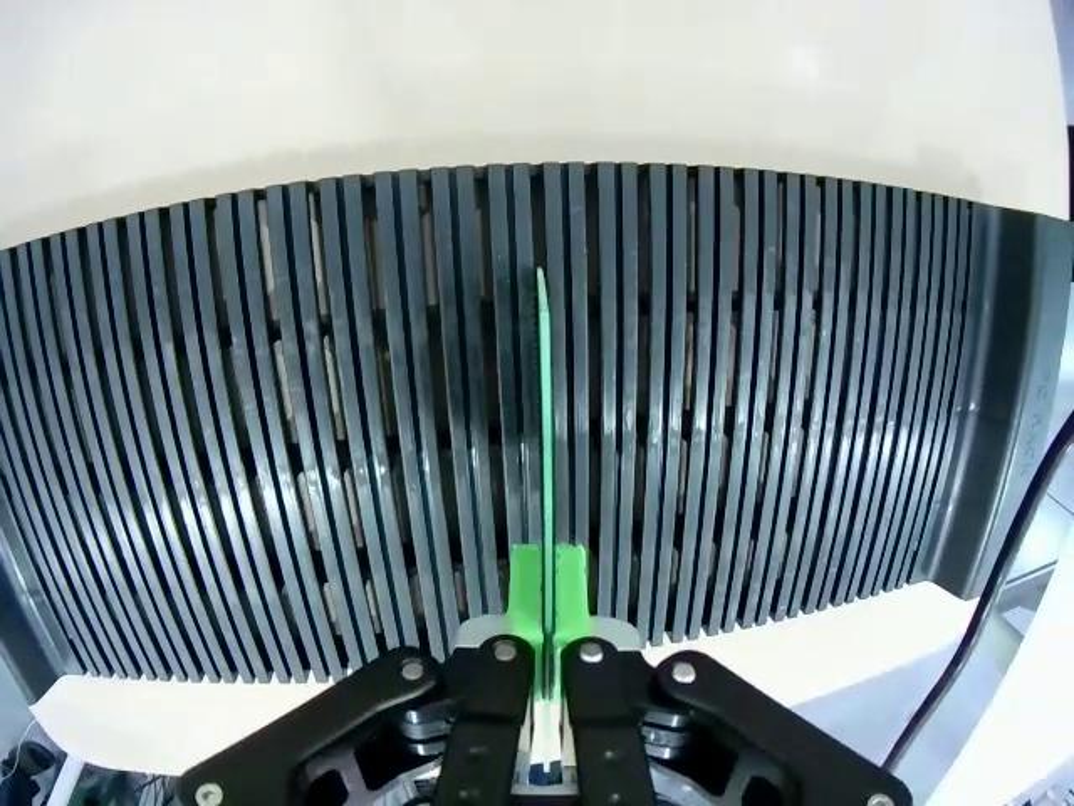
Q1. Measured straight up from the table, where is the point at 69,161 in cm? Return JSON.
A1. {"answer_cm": 0.0}

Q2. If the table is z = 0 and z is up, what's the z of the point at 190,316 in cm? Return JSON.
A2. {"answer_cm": 2.1}

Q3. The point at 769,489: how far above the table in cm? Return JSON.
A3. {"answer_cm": 2.2}

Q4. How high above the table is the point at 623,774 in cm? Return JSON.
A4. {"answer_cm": 14.5}

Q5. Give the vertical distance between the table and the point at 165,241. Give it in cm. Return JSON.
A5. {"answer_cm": 1.8}

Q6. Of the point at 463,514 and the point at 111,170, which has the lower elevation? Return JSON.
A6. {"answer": "point at 111,170"}

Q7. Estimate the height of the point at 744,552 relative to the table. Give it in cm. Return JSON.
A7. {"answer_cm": 2.2}

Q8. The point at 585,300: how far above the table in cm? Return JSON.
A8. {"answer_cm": 2.2}

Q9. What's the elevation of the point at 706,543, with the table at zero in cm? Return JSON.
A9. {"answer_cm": 2.1}

